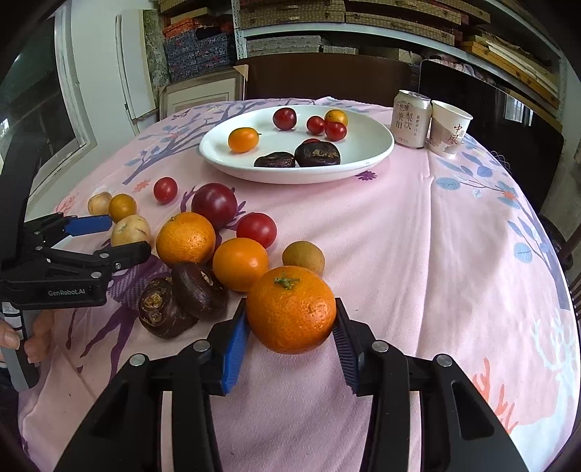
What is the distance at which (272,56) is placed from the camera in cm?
82.0

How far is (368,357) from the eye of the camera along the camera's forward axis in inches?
2.85

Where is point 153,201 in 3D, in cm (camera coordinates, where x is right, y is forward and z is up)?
(-16.9, 23.1, 5.6)

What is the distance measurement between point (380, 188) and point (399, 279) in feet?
0.366

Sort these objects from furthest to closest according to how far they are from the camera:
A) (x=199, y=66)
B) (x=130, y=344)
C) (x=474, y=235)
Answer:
(x=199, y=66) → (x=474, y=235) → (x=130, y=344)

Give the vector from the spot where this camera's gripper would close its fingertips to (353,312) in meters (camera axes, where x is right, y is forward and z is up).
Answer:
(0.038, 0.007, -0.005)

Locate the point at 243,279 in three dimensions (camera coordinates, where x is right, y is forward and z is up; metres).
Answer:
(-0.030, 0.134, -0.019)

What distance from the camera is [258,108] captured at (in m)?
0.442

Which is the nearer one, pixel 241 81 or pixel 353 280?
pixel 353 280

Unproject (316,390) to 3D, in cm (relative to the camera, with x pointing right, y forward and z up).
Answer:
(1.4, 10.6, -7.9)

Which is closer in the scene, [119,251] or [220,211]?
[119,251]

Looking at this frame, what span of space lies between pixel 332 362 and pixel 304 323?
4.6 cm

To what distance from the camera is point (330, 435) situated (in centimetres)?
8.6

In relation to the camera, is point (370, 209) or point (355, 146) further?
point (355, 146)

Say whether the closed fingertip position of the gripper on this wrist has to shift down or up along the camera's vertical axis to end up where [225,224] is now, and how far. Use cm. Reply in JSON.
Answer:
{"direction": "up", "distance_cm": 5.6}

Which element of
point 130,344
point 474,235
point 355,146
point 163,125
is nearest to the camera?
point 130,344

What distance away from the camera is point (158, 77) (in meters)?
0.968

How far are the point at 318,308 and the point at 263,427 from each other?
7.6 cm

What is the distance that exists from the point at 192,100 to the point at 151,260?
1.304 meters

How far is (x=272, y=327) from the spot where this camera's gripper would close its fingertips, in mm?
38

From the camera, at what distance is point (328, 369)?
0.114 metres

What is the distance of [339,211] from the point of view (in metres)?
0.198

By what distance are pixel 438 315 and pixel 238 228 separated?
15.7cm

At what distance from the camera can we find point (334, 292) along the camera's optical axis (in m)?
0.148

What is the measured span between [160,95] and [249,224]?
1544 mm

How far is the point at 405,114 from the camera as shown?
0.863 feet

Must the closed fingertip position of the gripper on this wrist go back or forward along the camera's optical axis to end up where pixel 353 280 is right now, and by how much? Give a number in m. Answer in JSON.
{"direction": "forward", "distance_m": 0.023}
